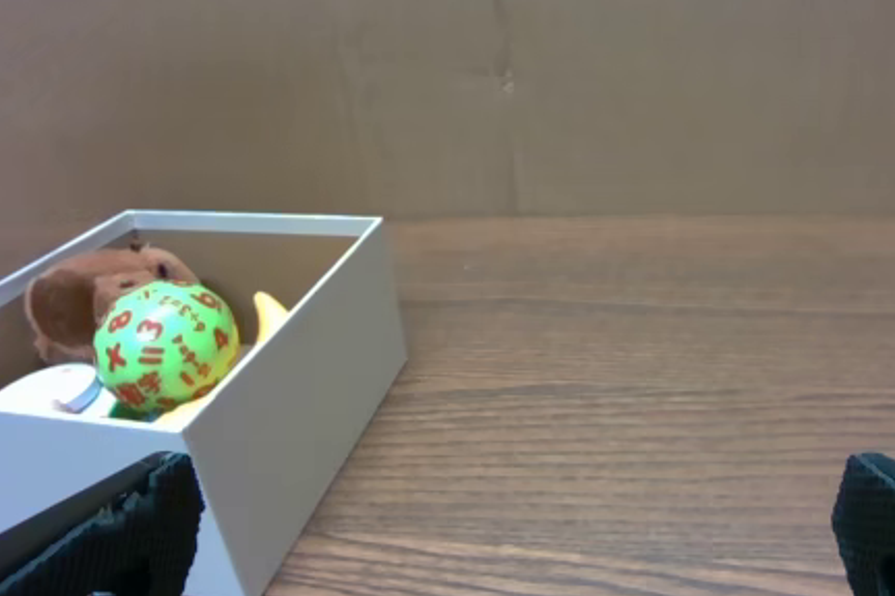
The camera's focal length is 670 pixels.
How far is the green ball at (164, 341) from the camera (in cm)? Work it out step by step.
True span ≈ 5.8 cm
Edge pixels: (142, 288), (188, 399)
Span in pixels = sqrt((188 - 142)^2 + (399 - 288)^2) = 120 px
Depth = focal length * true span / span in pixels = 670 * 5.8 / 120 = 32.4 cm
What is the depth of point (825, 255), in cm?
53.0
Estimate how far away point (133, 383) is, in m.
0.31
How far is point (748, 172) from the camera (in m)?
0.59
